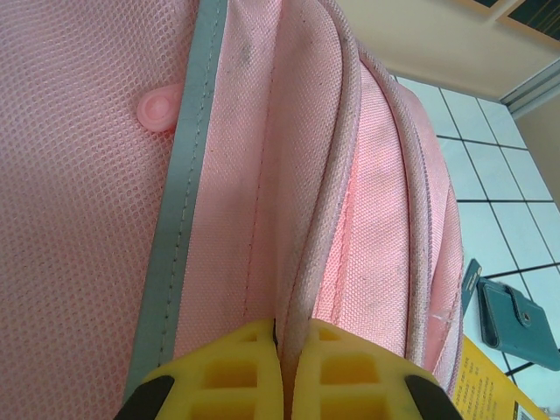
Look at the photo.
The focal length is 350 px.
Input: Along the viewing direction, how far away is the student bag at pixel (x=88, y=227) in millimetres?
Output: 110
Input: At what distance from the camera does the spot at pixel (x=536, y=221) appear in millimetres?
Output: 521
Input: what is distance between the spot at pixel (x=536, y=221) and the student bag at pixel (x=88, y=227)
[millimetres]
Output: 613
